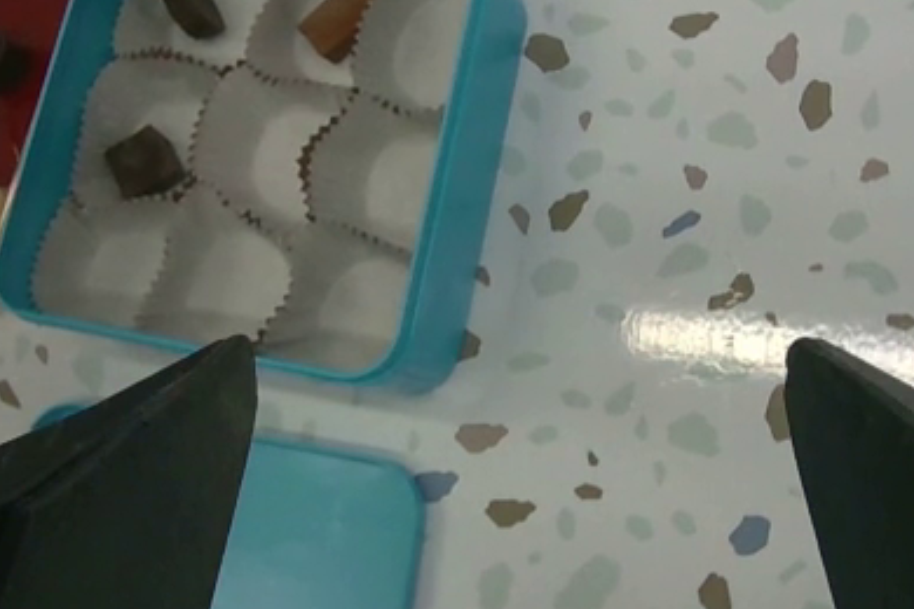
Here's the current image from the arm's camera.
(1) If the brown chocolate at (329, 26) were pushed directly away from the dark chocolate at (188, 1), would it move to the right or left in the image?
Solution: right
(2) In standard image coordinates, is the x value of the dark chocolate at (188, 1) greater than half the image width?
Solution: no
